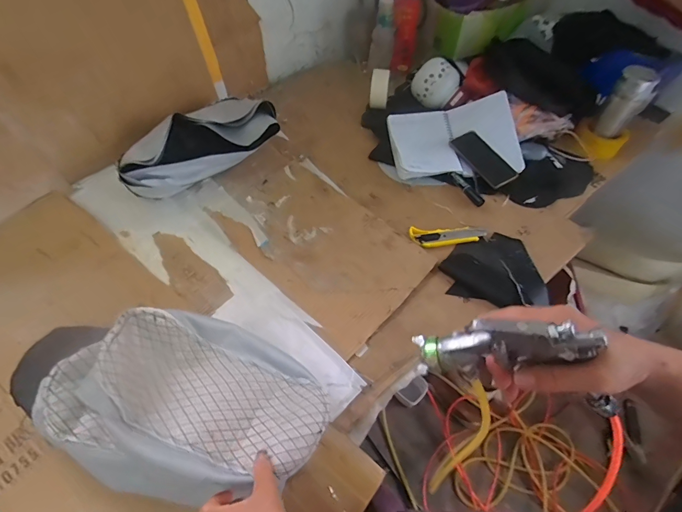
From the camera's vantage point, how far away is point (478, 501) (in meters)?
1.09

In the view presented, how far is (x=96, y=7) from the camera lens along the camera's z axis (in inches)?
27.39

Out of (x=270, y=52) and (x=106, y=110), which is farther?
(x=270, y=52)

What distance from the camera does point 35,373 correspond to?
54.2cm

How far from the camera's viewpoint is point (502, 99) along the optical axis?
835mm

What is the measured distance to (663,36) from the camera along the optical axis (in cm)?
88.1

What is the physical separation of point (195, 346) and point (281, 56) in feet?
2.77

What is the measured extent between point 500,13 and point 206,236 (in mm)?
852

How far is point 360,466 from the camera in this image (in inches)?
21.88

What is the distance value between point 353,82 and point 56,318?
869mm

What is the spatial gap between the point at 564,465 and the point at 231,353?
43.81 inches

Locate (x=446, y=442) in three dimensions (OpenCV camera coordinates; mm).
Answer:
(330, 579, 1163)

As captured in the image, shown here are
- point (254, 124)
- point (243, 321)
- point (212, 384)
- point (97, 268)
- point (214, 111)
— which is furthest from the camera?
point (214, 111)

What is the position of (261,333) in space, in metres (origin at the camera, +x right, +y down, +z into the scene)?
(-0.137, 0.135, 0.647)

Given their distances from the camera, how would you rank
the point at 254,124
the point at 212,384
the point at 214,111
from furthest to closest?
the point at 214,111
the point at 254,124
the point at 212,384

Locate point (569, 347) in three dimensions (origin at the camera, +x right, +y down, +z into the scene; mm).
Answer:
(171, 68, 279)

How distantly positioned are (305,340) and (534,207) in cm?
55.3

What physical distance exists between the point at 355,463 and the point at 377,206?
0.48m

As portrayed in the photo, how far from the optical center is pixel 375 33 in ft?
3.13

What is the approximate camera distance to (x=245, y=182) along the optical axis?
0.84 metres

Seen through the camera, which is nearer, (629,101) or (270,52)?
(629,101)

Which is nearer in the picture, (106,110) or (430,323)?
(430,323)

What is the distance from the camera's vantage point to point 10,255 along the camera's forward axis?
2.330 ft
